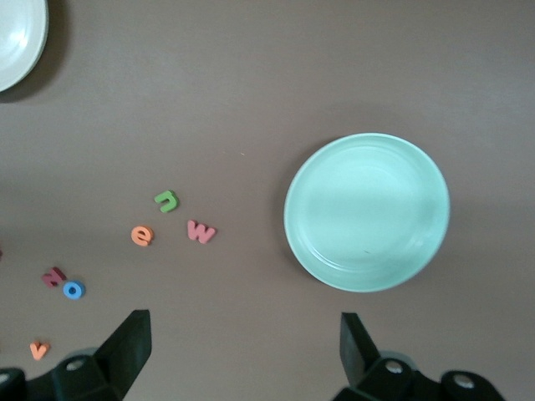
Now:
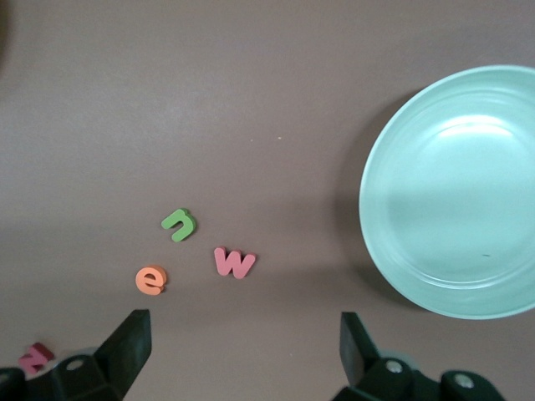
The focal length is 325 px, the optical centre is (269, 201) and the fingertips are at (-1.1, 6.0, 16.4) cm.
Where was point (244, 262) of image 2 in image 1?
[207, 232]
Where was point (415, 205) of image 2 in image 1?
[323, 211]
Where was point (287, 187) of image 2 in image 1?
[243, 187]
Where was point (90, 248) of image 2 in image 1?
[102, 207]
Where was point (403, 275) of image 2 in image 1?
[309, 256]
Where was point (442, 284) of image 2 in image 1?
[335, 266]
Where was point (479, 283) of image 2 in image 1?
[359, 269]
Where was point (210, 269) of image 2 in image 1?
[183, 234]
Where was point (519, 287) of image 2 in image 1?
[382, 275]
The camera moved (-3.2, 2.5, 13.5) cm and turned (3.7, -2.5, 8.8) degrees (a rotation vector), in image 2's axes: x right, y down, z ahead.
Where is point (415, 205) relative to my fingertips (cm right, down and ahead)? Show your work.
Match in image 1: (323, 211)
Lens distortion: small
Corrected for the turn = (323, 211) rotated by (-3.7, 2.5, -8.8) degrees = (340, 223)
Shift in x = 340 - 415 = -75 px
Pixels from centre = 340 - 269 = 71 px
Depth = (focal length * move right - pixels from centre * move ahead) / shift = (325 * (-3.2) - 71 * 13.5) / (-75) = (-1040 - 958.5) / (-75) = -1998.5 / (-75) = 26.6 cm
Right of the camera = (x - centre x) * depth / focal length = (415 - 269) * 26.6 / 325 = 11.9 cm
Down from the camera = (y - centre y) * depth / focal length = (205 - 201) * 26.6 / 325 = 0.3 cm
Offset = (right, down, depth) - fingertips = (11.9, 0.3, 26.6) - (-1.1, 6.0, 16.4) = (13.0, -5.7, 10.2) cm
Between the fingers? no
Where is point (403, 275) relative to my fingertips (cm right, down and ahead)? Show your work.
Match in image 1: (309, 256)
Lens distortion: small
Corrected for the turn = (309, 256) rotated by (-3.7, 2.5, -8.8) degrees = (334, 270)
Shift in x = 334 - 403 = -69 px
Pixels from centre = 334 - 269 = 65 px
Depth = (focal length * move right - pixels from centre * move ahead) / shift = (325 * (-3.2) - 65 * 13.5) / (-69) = (-1040 - 877.5) / (-69) = -1917.5 / (-69) = 27.8 cm
Right of the camera = (x - centre x) * depth / focal length = (403 - 269) * 27.8 / 325 = 11.5 cm
Down from the camera = (y - centre y) * depth / focal length = (275 - 201) * 27.8 / 325 = 6.3 cm
Offset = (right, down, depth) - fingertips = (11.5, 6.3, 27.8) - (-1.1, 6.0, 16.4) = (12.6, 0.3, 11.4) cm
Between the fingers? no
